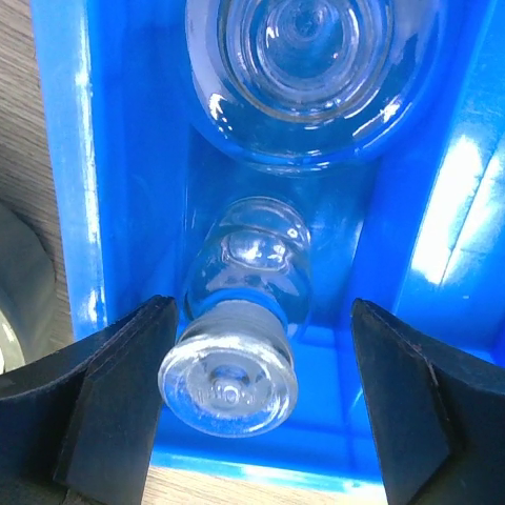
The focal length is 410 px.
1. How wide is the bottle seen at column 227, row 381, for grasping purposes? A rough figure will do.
The bottle seen at column 227, row 381: about 4 cm.
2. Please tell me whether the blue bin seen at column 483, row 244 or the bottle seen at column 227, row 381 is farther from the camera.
the blue bin
